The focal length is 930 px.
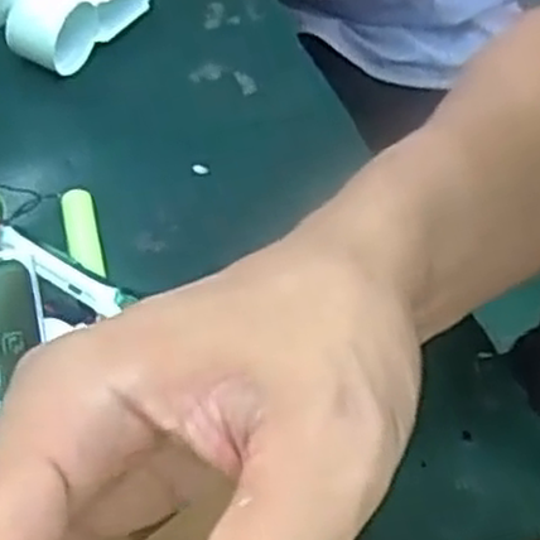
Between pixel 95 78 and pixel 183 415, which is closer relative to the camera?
pixel 183 415

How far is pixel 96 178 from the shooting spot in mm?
428

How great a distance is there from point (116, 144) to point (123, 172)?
20mm

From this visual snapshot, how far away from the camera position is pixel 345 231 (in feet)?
0.761

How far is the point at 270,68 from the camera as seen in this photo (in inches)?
19.37

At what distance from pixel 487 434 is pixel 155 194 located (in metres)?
0.179

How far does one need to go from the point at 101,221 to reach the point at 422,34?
1.390 feet

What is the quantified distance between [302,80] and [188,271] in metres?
0.137

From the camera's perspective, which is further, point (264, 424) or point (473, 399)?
point (473, 399)

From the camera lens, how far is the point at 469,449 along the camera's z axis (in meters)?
0.366

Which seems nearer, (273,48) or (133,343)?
(133,343)

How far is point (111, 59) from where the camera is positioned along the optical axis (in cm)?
48.5

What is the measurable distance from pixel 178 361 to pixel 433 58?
2.033 feet

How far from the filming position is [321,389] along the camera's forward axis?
0.185 metres

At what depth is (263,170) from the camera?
0.450 metres

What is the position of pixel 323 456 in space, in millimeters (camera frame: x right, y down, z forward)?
(10, 35, 177)

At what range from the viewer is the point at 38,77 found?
460 mm

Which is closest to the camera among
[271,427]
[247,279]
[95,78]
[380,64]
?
[271,427]

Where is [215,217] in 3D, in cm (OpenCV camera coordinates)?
(-2.5, -2.4, 42.7)

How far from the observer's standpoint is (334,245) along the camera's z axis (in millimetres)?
225

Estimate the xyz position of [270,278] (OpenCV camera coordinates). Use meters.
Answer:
(0.000, 0.002, 0.212)

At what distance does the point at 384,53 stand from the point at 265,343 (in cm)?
59.5

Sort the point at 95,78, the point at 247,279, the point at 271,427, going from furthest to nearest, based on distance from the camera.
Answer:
1. the point at 95,78
2. the point at 247,279
3. the point at 271,427
